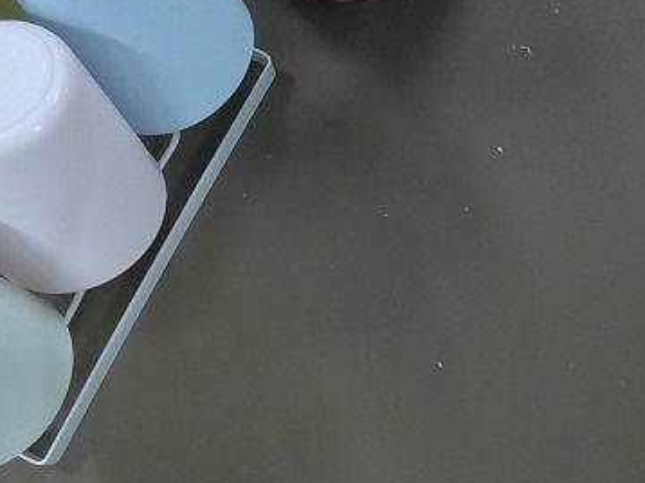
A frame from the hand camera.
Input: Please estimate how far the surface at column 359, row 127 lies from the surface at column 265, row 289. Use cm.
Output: 9.4
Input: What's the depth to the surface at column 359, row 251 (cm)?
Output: 40.3
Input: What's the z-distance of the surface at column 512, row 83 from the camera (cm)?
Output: 41.7
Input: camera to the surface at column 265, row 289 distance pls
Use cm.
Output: 40.3
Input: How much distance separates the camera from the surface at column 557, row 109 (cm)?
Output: 41.2
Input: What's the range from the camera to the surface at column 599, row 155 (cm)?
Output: 40.3
